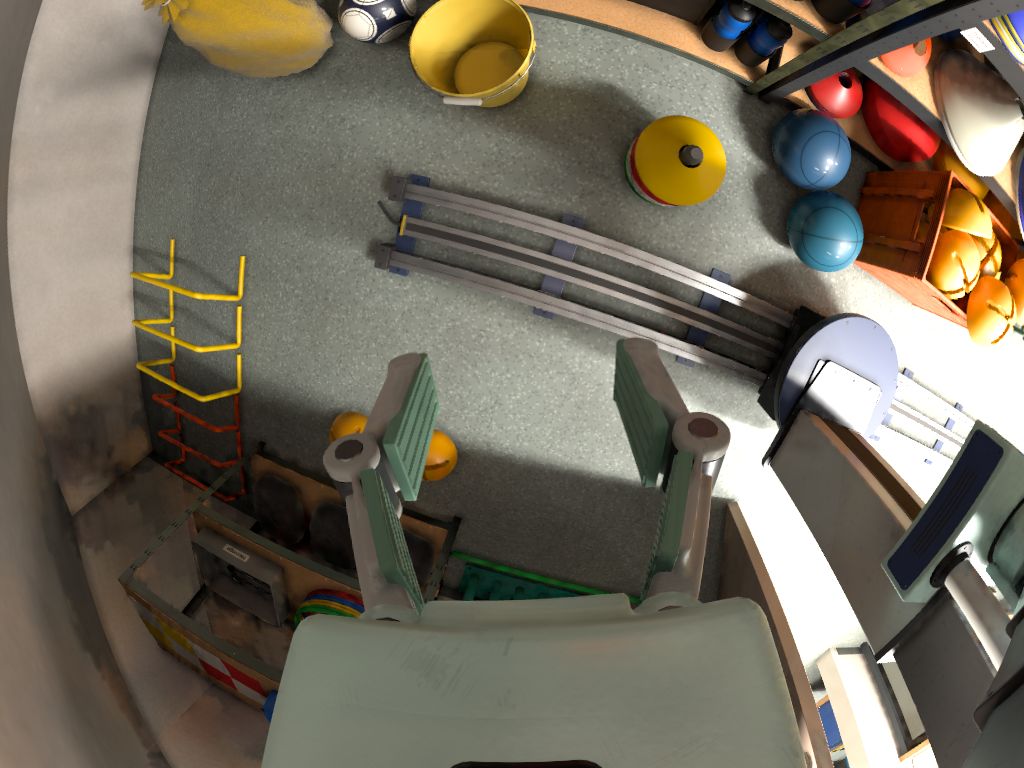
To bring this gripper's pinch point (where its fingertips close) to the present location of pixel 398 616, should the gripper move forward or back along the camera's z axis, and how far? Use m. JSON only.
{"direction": "back", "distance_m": 0.072}

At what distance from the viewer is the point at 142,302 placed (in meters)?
1.39

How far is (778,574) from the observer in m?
1.50

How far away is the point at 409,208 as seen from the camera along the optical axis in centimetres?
112.0

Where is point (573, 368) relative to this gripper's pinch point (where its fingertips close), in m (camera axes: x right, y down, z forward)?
(0.179, -0.049, 1.124)

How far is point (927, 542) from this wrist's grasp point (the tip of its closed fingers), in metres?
0.69

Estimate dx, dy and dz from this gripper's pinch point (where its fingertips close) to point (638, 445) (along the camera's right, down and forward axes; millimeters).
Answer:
(32, 14, -20)

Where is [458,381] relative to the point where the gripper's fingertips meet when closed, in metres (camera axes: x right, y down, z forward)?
(-0.171, -0.011, 1.190)

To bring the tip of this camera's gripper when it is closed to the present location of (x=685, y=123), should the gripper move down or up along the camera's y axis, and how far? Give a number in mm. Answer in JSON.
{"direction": "up", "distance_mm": 567}

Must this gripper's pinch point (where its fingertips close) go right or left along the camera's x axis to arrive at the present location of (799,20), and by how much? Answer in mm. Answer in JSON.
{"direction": "right", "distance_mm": 513}

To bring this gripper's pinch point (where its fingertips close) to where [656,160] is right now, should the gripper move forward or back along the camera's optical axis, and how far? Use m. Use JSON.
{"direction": "forward", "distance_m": 0.645}

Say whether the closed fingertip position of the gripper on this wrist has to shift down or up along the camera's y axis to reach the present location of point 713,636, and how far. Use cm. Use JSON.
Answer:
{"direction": "down", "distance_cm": 3.0}

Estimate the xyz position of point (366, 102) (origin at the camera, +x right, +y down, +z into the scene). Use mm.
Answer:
(-428, -827, 1012)

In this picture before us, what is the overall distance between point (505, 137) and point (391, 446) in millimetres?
1144

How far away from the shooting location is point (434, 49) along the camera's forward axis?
814mm

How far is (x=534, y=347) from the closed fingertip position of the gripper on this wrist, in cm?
112.1

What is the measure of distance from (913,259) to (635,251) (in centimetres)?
75.8

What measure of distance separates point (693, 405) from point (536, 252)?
0.67m

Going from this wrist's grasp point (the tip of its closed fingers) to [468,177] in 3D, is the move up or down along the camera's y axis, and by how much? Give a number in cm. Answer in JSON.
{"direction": "up", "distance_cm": 57.3}

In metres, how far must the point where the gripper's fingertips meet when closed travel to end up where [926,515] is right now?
0.70
